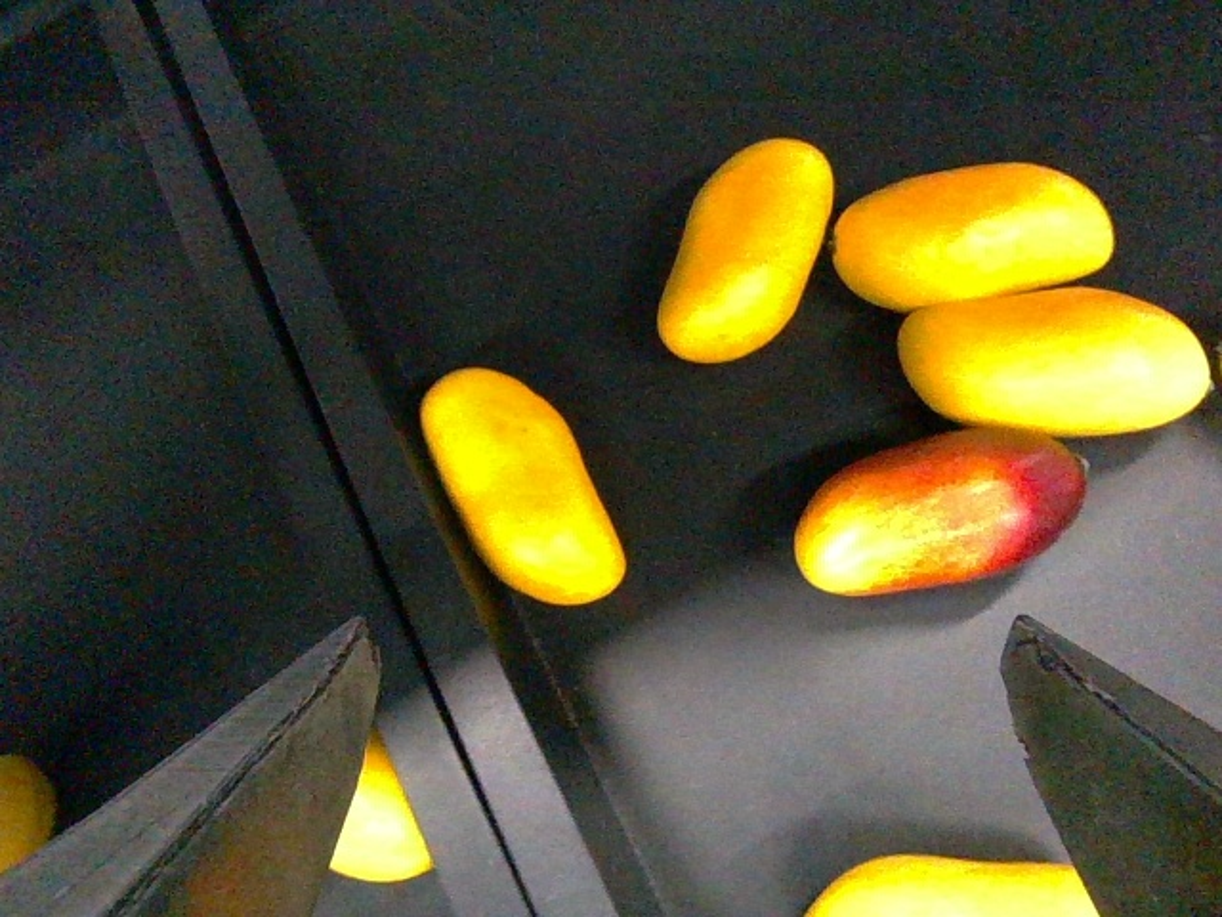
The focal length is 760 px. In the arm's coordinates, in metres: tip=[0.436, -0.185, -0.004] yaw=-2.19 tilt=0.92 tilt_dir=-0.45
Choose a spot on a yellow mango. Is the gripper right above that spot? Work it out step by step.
Yellow mango: at (520, 484)
Going straight down, the gripper lands at: (752, 730)
Offset right in the picture ≈ -0.091 m
Offset up in the picture ≈ 0.097 m
Picture right, in the arm's axes = (cos(yaw), sin(yaw)) = (cos(-2.19), sin(-2.19)) = (-0.580, -0.814)
Picture up, in the arm's axes = (-sin(yaw), cos(yaw)) = (0.814, -0.580)
Move = offset right * picture right + offset up * picture up = -0.091 * (-0.580, -0.814) + 0.097 * (0.814, -0.580) = (0.132, 0.018) m
New position = tip + move = (0.436, -0.185) + (0.132, 0.018) = (0.568, -0.167) m
Length of the move = sqrt(0.132^2 + 0.018^2) = 0.133 m
Lined up (within 0.02 m)? 0.133 >= 0.02, so no
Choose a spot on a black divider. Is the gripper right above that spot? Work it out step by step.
Black divider: at (327, 383)
Going straight down, the gripper lands at: (752, 730)
Offset right in the picture ≈ -0.178 m
Offset up in the picture ≈ 0.143 m
Picture right, in the arm's axes = (cos(yaw), sin(yaw)) = (cos(-2.19), sin(-2.19)) = (-0.580, -0.814)
Picture up, in the arm's axes = (-sin(yaw), cos(yaw)) = (0.814, -0.580)
Move = offset right * picture right + offset up * picture up = -0.178 * (-0.580, -0.814) + 0.143 * (0.814, -0.580) = (0.220, 0.062) m
New position = tip + move = (0.436, -0.185) + (0.220, 0.062) = (0.656, -0.123) m
Length of the move = sqrt(0.220^2 + 0.062^2) = 0.229 m
Lined up (within 0.02 m)? 0.229 >= 0.02, so no
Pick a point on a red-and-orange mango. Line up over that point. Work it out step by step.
Red-and-orange mango: at (940, 509)
Going straight down, the gripper lands at: (752, 730)
Offset right in the picture ≈ 0.078 m
Offset up in the picture ≈ 0.079 m
Picture right, in the arm's axes = (cos(yaw), sin(yaw)) = (cos(-2.19), sin(-2.19)) = (-0.580, -0.814)
Picture up, in the arm's axes = (-sin(yaw), cos(yaw)) = (0.814, -0.580)
Move = offset right * picture right + offset up * picture up = 0.078 * (-0.580, -0.814) + 0.079 * (0.814, -0.580) = (0.019, -0.109) m
New position = tip + move = (0.436, -0.185) + (0.019, -0.109) = (0.455, -0.294) m
Length of the move = sqrt(0.019^2 + (-0.109)^2) = 0.111 m
Lined up already (within 0.02 m)? 0.111 >= 0.02, so no
